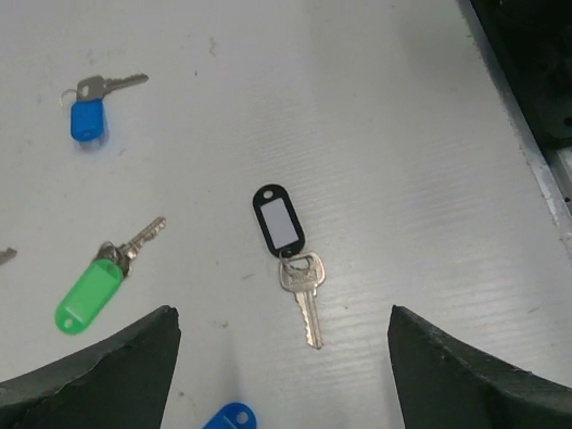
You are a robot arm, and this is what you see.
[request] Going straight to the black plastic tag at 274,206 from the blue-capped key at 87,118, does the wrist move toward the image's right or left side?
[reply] right
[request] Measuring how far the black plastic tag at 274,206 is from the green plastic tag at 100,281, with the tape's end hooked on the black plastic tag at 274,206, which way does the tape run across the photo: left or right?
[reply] left
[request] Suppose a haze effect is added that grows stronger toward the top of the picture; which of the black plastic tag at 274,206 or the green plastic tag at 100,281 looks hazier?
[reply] the black plastic tag
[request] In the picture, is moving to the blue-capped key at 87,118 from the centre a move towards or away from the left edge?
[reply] towards
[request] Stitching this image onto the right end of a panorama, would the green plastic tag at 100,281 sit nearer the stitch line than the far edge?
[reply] yes
